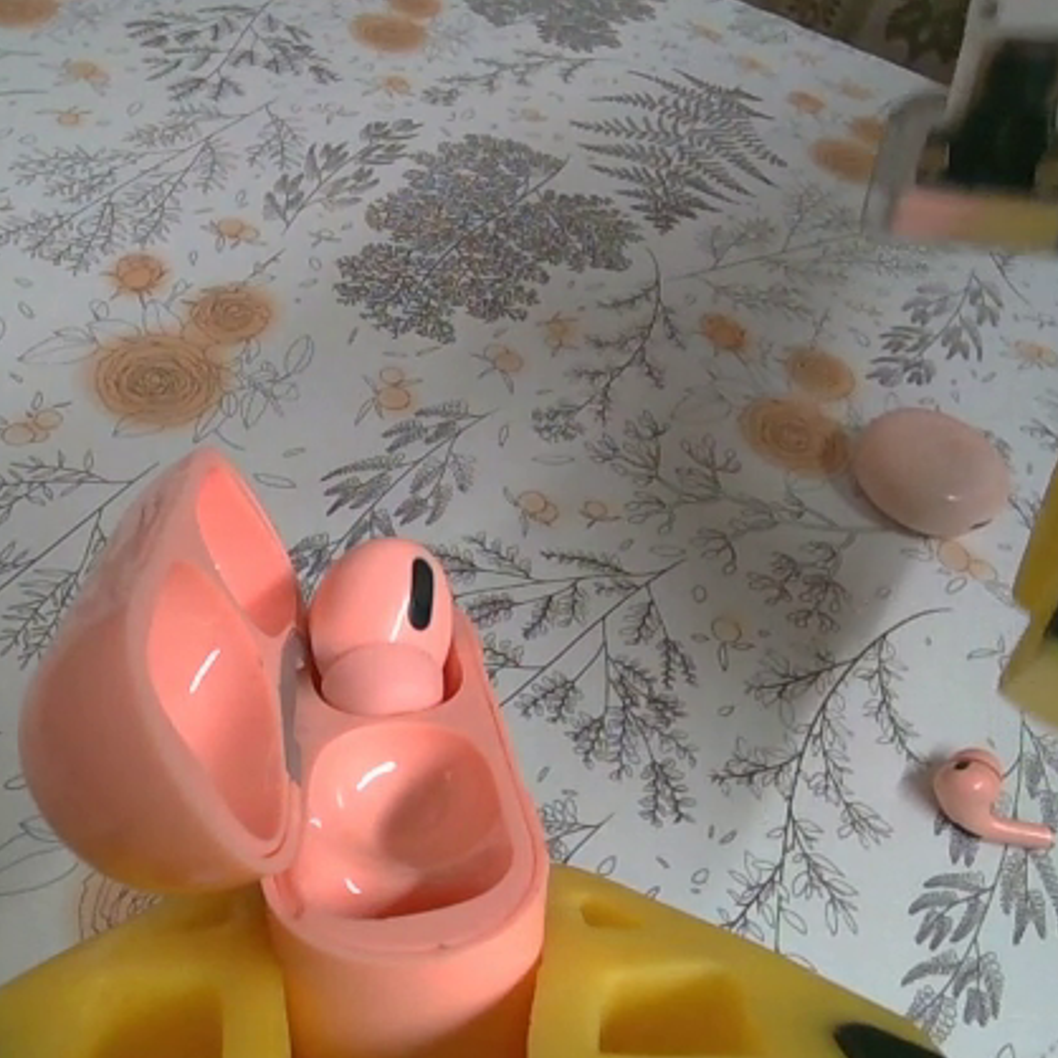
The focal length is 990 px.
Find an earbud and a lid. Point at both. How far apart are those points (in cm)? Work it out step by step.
Earbud: at (970, 780), depth ≈ 25.2 cm
Lid: at (160, 697), depth ≈ 6.6 cm
Offset in the image plane ≈ 17.2 cm
Depth offset = 25.2 − 6.6 = 18.6 cm
Total distance = √(offset in the image plane² + depth offset²) = √(17.2² + 18.6²) = 25.3 cm
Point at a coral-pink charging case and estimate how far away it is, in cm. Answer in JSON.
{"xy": [188, 755], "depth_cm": 6.1}
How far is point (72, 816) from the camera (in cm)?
6.5
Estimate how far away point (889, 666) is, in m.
0.29
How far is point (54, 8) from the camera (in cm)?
46.9
